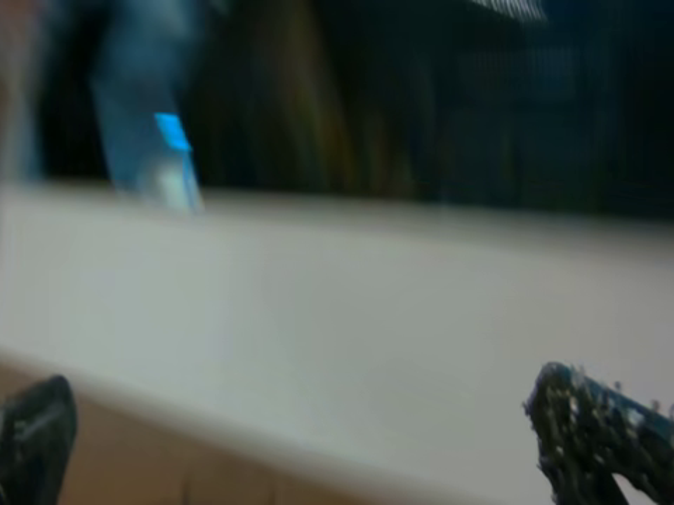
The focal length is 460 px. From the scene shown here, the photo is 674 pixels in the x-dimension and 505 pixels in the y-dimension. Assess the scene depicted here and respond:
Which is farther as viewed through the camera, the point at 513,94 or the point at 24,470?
the point at 513,94

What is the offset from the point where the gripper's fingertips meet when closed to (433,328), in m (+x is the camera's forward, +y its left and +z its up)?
(0.545, -0.139, -0.070)

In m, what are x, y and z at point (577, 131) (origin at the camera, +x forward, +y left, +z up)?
(0.673, -0.336, 0.171)

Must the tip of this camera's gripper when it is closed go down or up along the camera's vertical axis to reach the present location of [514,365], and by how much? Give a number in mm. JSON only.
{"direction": "down", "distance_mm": 110}

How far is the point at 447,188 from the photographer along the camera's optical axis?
0.720 m

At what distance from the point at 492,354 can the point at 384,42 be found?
20.38 inches

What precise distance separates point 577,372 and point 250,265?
475 mm

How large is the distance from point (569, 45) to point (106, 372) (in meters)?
0.936

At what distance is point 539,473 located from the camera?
0.588m

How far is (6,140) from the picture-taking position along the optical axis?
2.969 ft

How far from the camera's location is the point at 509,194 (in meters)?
0.695

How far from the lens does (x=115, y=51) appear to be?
0.934m

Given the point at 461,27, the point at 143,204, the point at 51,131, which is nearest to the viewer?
the point at 461,27

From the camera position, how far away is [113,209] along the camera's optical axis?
835 millimetres

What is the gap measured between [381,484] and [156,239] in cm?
54.4

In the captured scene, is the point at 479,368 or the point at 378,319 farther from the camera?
the point at 378,319

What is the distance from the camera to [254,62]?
0.830 metres

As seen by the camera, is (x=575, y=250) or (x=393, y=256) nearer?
(x=575, y=250)

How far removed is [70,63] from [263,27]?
487mm

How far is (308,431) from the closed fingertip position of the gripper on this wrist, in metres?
0.636

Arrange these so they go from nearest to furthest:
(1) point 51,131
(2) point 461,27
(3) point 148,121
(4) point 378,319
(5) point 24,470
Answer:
(5) point 24,470 → (4) point 378,319 → (2) point 461,27 → (3) point 148,121 → (1) point 51,131

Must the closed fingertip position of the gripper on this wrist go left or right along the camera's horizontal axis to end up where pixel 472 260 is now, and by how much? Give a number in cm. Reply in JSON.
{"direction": "right", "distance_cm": 18.9}

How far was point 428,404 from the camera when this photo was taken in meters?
0.633

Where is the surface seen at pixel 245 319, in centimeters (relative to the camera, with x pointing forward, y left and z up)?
(73.0, 15.0, -10.8)

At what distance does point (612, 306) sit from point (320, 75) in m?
0.559

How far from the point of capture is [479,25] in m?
0.721

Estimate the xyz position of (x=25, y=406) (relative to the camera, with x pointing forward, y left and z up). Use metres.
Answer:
(0.074, 0.055, -0.027)
